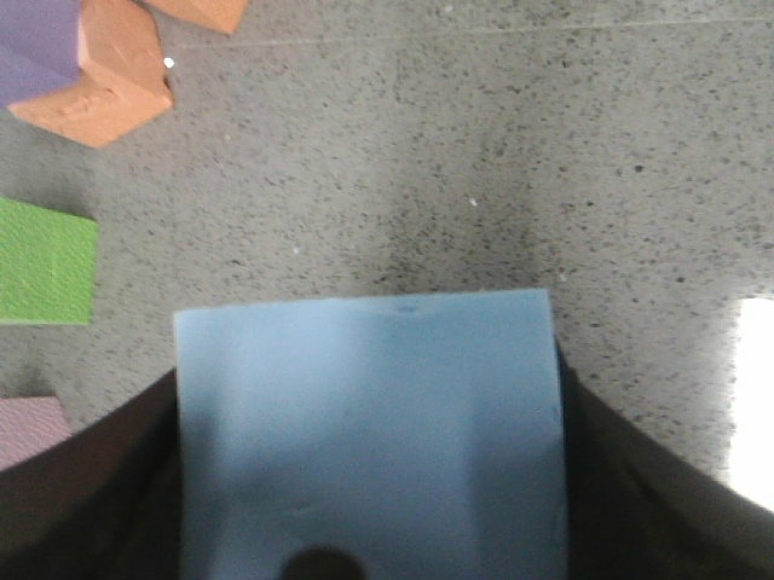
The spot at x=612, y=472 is 161 mm above the floor.
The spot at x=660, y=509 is 170 mm above the floor.
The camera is 253 mm above the floor.
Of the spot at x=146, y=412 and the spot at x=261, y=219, the spot at x=146, y=412 is higher.
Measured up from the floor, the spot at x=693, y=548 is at 174 mm.
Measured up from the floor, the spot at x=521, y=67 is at 0 mm.
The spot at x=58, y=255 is 22 mm above the floor.
